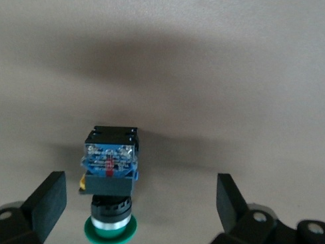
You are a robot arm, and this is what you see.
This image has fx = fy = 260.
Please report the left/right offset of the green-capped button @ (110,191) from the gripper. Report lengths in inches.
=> left by 0.9
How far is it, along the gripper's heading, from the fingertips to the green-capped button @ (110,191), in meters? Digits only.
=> 0.005
